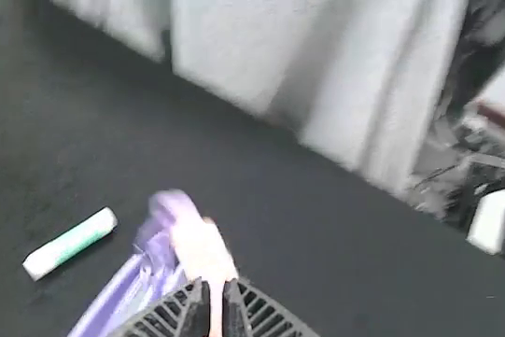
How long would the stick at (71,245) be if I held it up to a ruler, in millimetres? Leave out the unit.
96
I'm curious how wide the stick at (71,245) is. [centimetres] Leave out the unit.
2.4
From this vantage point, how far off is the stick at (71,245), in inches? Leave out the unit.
16.0
